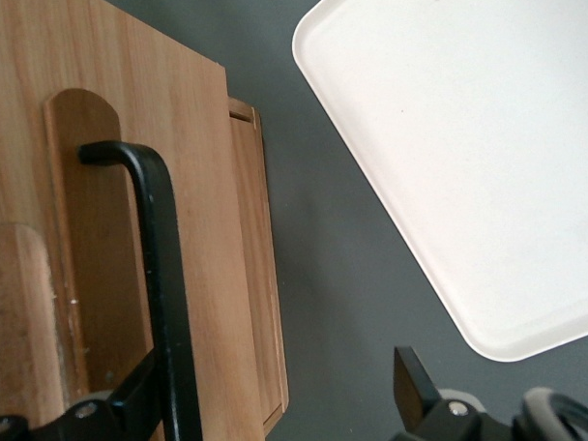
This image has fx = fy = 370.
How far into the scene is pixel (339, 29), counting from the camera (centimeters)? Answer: 36.7 cm.
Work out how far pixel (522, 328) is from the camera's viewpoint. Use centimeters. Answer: 32.3 cm.
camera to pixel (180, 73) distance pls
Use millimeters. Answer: 221 mm.
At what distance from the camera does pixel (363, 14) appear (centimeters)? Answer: 35.7 cm.
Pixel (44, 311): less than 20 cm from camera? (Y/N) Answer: Y.
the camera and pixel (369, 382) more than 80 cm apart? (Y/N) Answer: N.
